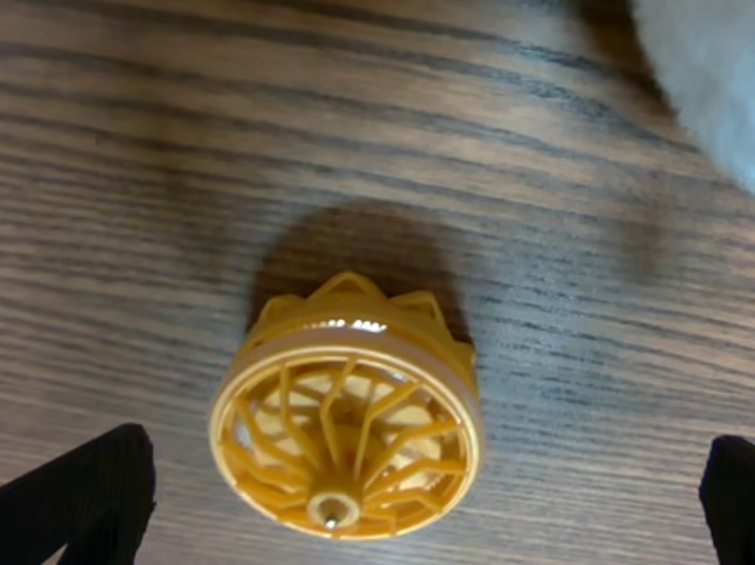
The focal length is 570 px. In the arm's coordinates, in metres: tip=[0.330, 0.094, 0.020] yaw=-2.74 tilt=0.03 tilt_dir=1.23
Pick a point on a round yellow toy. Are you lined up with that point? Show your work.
Round yellow toy: at (347, 423)
Spot straight below the gripper: (427, 430)
Error right in the image ~ -0.014 m
Error up in the image ~ 0.002 m
Image right, in the arm's axes = (cos(yaw), sin(yaw)) = (cos(-2.74), sin(-2.74)) = (-0.920, -0.391)
Image up, in the arm's axes = (-sin(yaw), cos(yaw)) = (0.391, -0.920)
Move = error right * image right + error up * image up = -0.014 * (-0.920, -0.391) + 0.002 * (0.391, -0.920) = (0.014, 0.004) m
Target = tip + move = (0.330, 0.094) + (0.014, 0.004) = (0.344, 0.098) m
Distance to move = sqrt(0.014**2 + 0.004**2) = 0.015 m
Lined up (within 0.02 m)? 0.015 < 0.02, so yes
